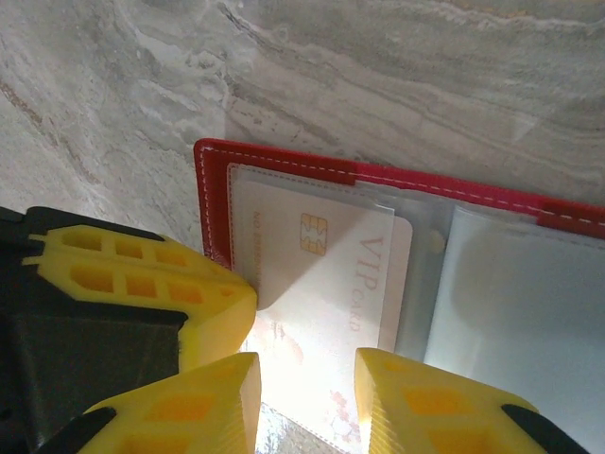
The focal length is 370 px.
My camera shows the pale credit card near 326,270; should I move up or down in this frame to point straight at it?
up
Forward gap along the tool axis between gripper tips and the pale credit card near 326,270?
about 2.2 centimetres
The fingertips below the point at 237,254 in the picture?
yes
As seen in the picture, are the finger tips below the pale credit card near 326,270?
yes
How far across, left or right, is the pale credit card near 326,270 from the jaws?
right by 0.6 centimetres
